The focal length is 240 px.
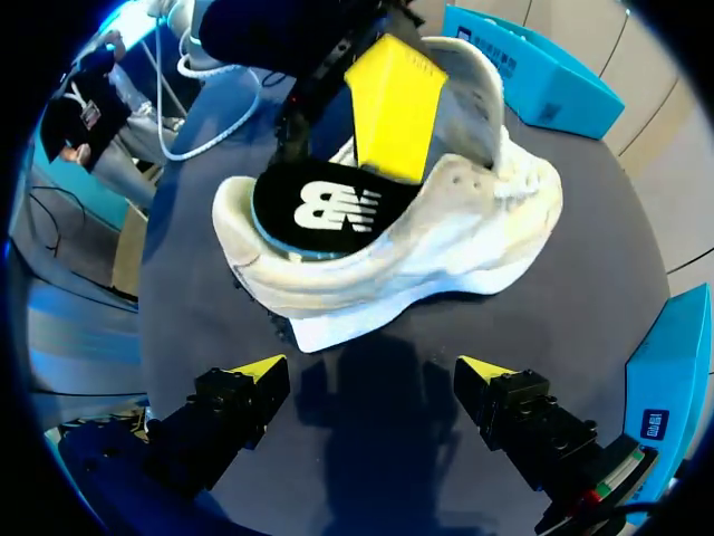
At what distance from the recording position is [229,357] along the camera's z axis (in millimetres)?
187

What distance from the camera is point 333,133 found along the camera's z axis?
0.260 metres

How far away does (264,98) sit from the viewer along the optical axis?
0.991 ft

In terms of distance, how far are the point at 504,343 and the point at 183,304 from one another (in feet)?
1.115

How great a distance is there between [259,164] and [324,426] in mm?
301

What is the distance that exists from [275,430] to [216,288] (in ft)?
0.503

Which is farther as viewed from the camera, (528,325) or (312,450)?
(528,325)

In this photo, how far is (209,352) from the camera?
188 mm

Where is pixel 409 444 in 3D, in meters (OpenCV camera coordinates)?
(0.032, 0.149, 0.164)

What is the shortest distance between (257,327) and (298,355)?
0.158 feet

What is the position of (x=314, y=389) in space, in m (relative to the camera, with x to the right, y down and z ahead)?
(-0.051, 0.098, 0.181)

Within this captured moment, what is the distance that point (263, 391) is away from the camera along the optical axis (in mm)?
73

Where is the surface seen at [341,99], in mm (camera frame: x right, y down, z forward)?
(-47, -266, 284)

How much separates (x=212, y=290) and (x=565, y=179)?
48.4cm

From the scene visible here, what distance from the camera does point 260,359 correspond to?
18.8 centimetres

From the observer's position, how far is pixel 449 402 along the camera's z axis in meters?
0.174

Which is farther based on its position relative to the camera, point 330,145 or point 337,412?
point 330,145

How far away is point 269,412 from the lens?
2.98 inches

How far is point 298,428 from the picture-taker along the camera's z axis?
0.557 ft

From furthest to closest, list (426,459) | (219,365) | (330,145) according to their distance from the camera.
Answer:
(330,145)
(219,365)
(426,459)

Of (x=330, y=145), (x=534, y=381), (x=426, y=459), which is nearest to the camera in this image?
(x=534, y=381)

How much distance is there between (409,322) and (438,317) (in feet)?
0.085

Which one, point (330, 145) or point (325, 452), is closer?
point (325, 452)
